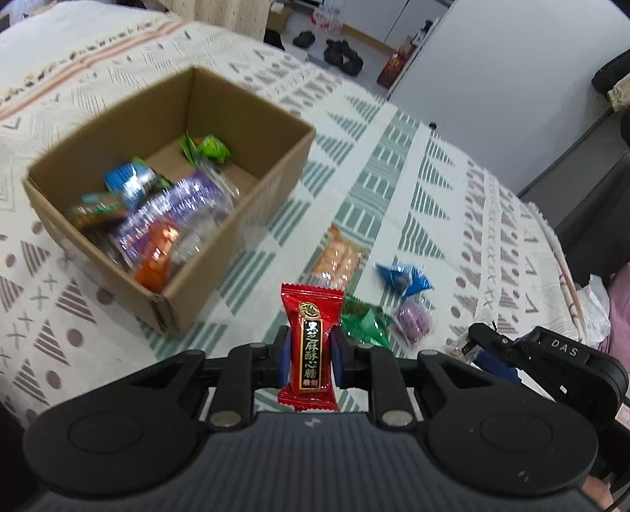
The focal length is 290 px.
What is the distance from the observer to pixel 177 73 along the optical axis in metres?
0.212

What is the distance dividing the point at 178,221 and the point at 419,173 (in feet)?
1.206

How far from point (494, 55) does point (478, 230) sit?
3.792 feet

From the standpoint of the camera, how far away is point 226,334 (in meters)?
0.221

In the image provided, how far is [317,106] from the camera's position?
434mm

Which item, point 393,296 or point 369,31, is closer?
point 393,296

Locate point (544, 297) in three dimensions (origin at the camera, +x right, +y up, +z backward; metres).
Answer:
(0.405, -0.060, -0.389)

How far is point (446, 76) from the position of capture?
1.091 m

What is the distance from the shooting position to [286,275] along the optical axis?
0.862ft

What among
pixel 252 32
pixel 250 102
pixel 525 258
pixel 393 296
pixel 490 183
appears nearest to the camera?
pixel 250 102

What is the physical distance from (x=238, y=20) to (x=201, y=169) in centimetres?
73.0

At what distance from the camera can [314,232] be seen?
11.79 inches

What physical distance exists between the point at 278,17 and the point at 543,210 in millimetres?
1923

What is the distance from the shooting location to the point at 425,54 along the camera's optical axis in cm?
105.9

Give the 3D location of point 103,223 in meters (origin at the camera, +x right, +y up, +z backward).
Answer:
(-0.152, 0.028, -0.173)

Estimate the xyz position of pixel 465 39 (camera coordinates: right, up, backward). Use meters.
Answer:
(0.698, 1.014, -0.894)

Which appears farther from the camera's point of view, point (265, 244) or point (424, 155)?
point (424, 155)

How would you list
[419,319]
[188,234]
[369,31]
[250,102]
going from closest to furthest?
1. [188,234]
2. [250,102]
3. [419,319]
4. [369,31]

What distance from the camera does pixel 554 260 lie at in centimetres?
44.2

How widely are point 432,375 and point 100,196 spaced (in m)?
0.222

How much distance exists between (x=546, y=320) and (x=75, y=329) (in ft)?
2.013

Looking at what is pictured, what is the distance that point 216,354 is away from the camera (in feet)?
0.693

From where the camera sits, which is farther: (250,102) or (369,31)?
(369,31)
